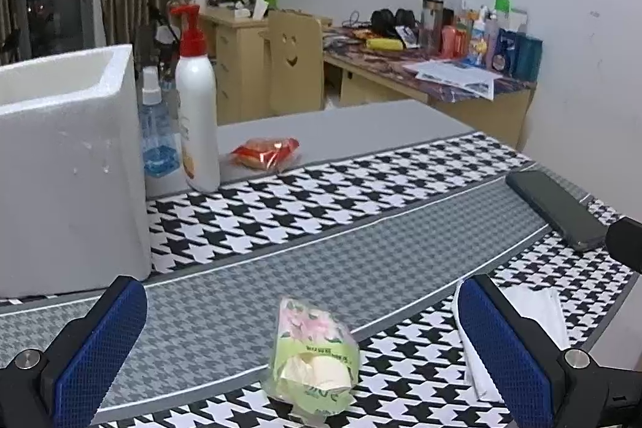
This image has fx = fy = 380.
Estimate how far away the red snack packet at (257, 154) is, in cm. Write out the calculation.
Physical size ≈ 7.9 cm
Opposite edges: (230, 154), (294, 154)
Size in pixels = 294 - 230 = 64 px
Distance from the camera = focal length × physical size / size in pixels = 380 × 7.9 / 64 = 46.9 cm
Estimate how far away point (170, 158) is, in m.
0.439
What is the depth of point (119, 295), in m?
0.091
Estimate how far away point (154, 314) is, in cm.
25.7
